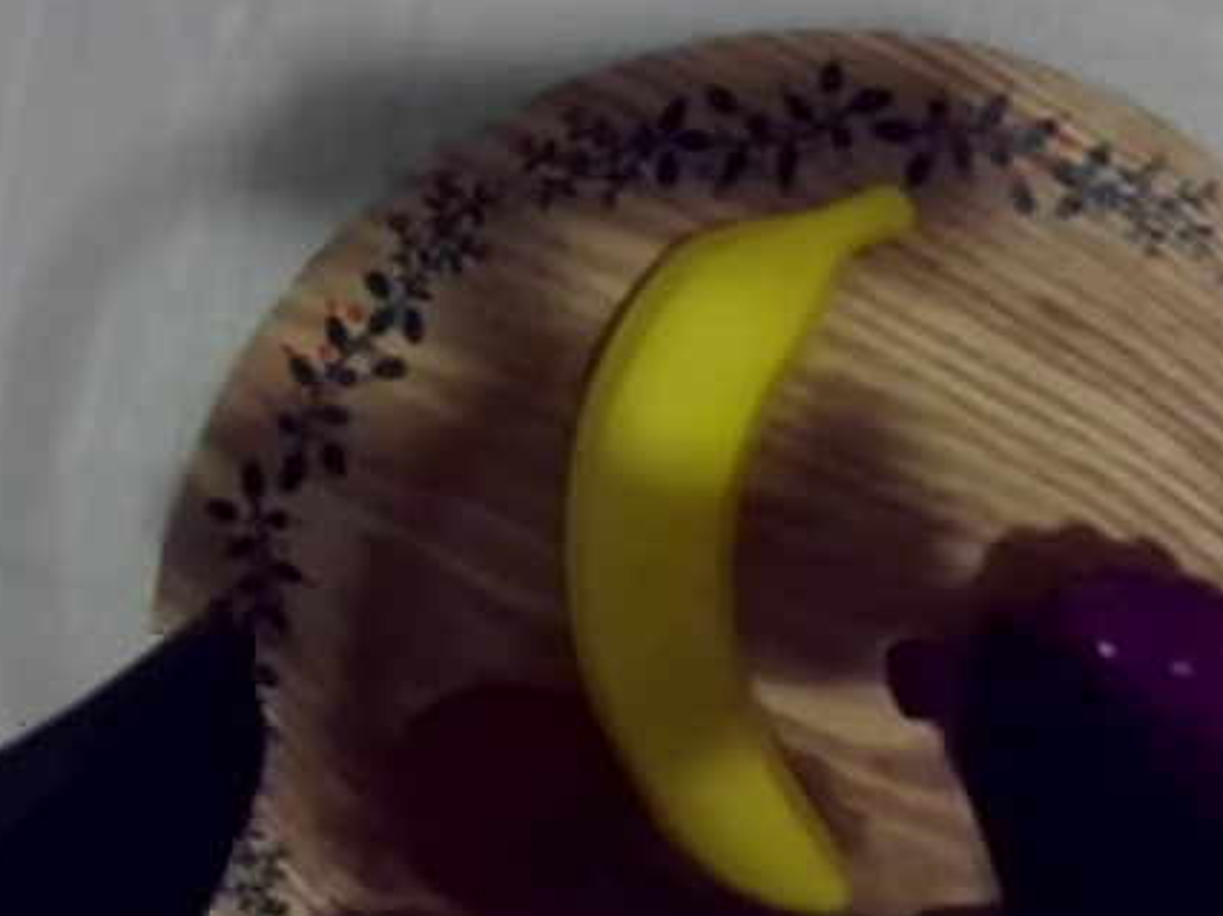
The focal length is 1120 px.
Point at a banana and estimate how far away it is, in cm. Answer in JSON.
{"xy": [678, 532], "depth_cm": 20.2}
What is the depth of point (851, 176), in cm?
22.3
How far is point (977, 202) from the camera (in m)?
0.221
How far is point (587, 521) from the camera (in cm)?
20.2
